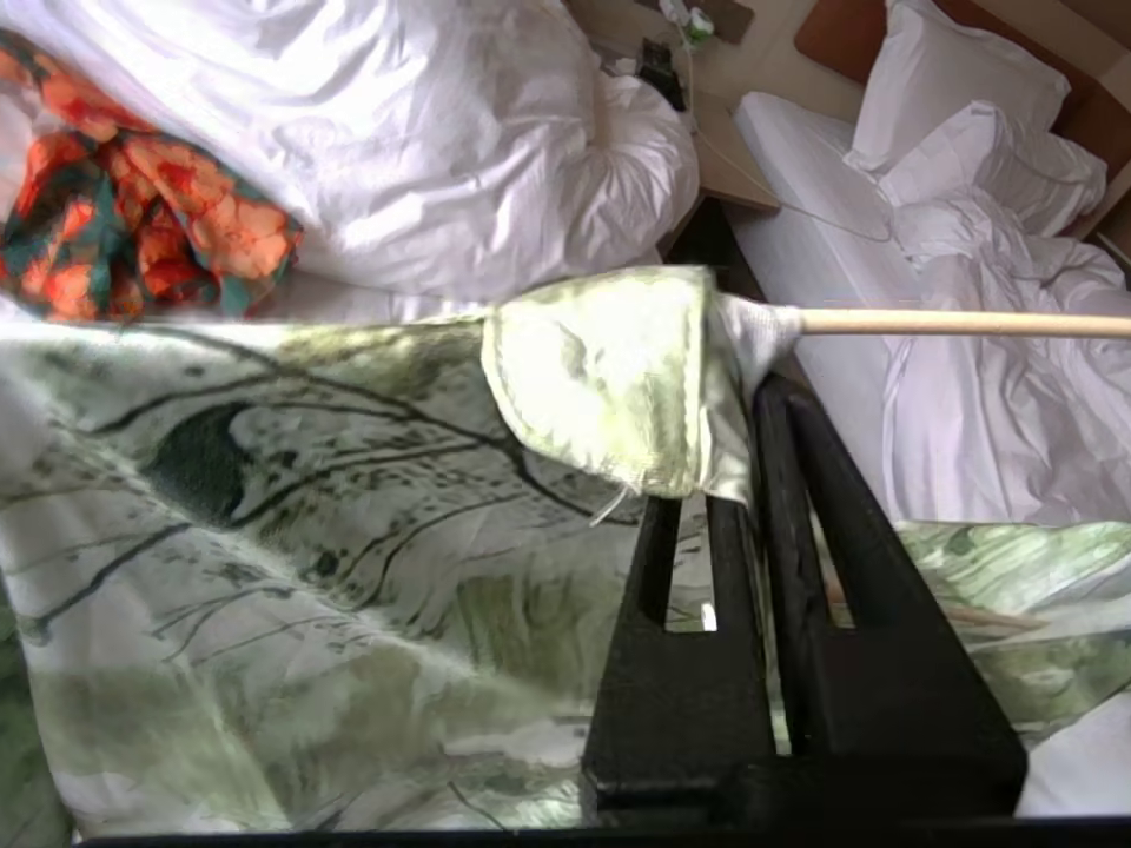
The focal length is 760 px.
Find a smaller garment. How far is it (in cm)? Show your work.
Pixel: (132, 223)
Edges: (7, 293), (123, 107)
Apparent size = sqrt((123 - 7)^2 + (293 - 107)^2) = 219 px
Real size: about 22.4 cm
Depth = focal length * real size / apparent size = 760 * 22.4 / 219 = 77.7 cm
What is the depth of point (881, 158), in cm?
195.6
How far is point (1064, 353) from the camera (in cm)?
164.9
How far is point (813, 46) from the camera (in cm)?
203.3
